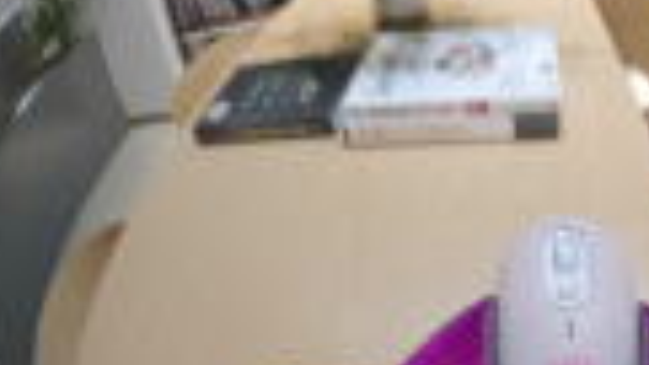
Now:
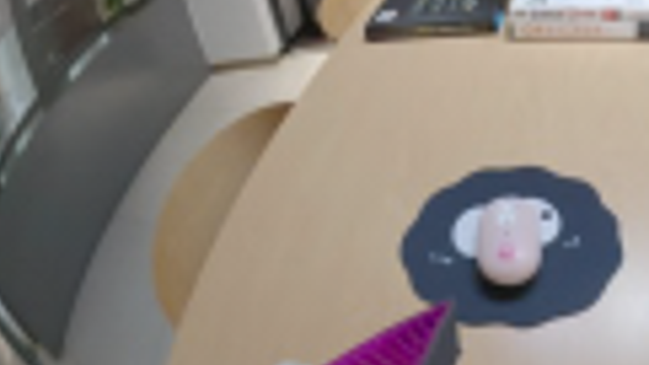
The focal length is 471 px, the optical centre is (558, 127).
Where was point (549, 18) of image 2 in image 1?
[393, 117]
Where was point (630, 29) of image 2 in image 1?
[504, 126]
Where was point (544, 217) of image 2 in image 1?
out of view
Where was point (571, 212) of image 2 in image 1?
out of view
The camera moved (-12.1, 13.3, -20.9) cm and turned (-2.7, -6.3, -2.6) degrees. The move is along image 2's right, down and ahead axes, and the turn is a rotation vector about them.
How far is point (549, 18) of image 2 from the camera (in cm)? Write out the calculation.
Same point in image 1: (393, 117)
Lens distortion: too large to triangulate
Depth by eye ≈ 76.1 cm
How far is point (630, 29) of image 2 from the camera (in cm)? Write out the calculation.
Same point in image 1: (504, 126)
Lens distortion: small
Without the rotation = (504, 126) rotated by (2.7, 6.3, 2.6) degrees = (557, 103)
Shift in y = 103 − 29 = 74 px
Pixels from centre = 103 − 127 = -24 px
Depth = (focal length × move down − pixels from centre × move ahead) / shift = (471 × 13.3 − (-24) × (-20.9)) / 74 = (6264.3 − 501.6) / 74 = 5762.7 / 74 = 77.9 cm
